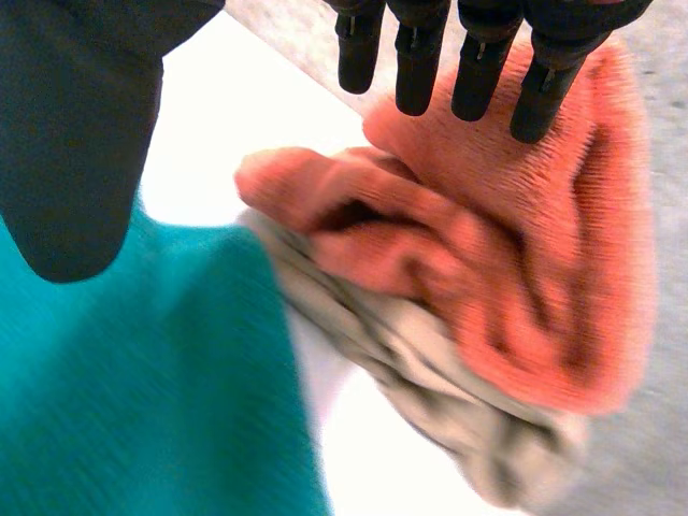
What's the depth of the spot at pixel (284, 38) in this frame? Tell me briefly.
Depth: 57.0 cm.
